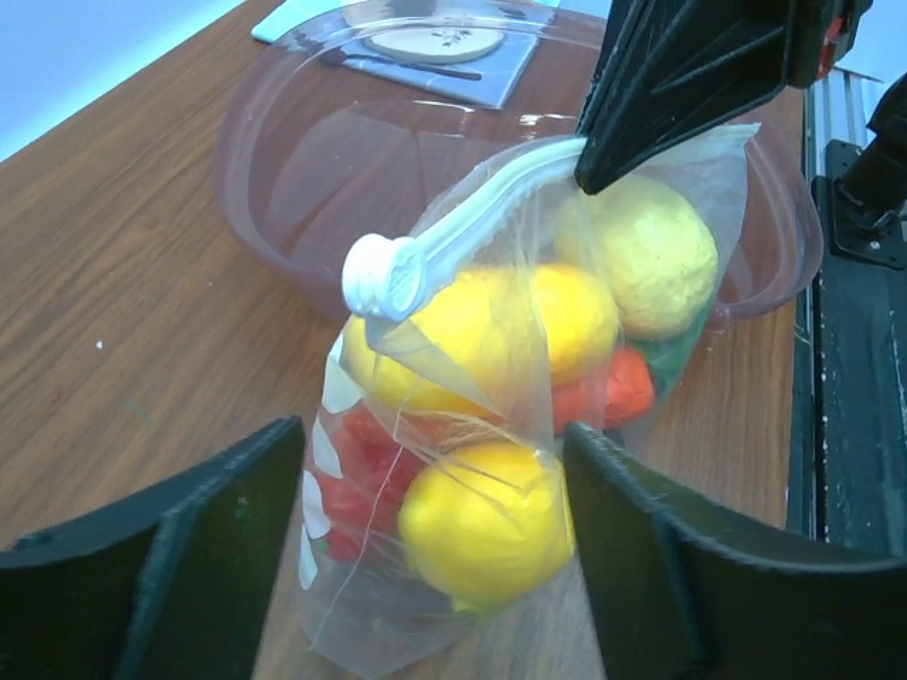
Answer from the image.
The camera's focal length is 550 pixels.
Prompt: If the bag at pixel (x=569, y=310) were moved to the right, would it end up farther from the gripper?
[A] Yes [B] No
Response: [A]

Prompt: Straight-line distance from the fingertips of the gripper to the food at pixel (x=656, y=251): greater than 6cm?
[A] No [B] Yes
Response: [B]

